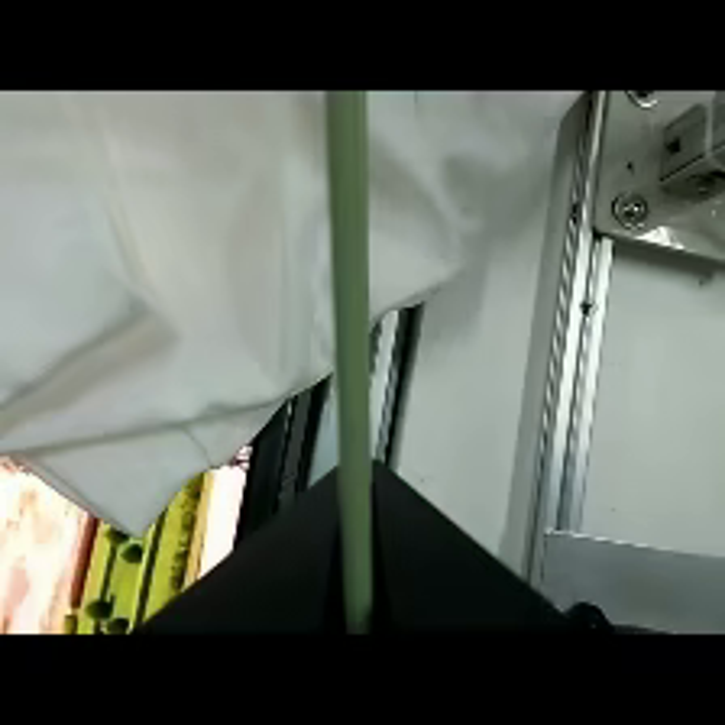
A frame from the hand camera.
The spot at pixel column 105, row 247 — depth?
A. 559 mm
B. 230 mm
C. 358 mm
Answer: C
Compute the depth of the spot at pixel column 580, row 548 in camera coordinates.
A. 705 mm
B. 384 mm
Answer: B
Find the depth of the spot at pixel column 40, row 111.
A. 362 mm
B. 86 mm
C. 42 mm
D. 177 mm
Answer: A
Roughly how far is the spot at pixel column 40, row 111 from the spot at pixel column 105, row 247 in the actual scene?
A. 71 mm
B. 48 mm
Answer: A
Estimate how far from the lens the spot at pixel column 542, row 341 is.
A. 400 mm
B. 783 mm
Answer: A
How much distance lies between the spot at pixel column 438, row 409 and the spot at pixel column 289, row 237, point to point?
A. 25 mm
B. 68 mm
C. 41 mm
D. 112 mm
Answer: D
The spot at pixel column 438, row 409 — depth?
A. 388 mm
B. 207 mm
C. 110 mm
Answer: A
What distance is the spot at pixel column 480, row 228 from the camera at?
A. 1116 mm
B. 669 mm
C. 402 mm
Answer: C
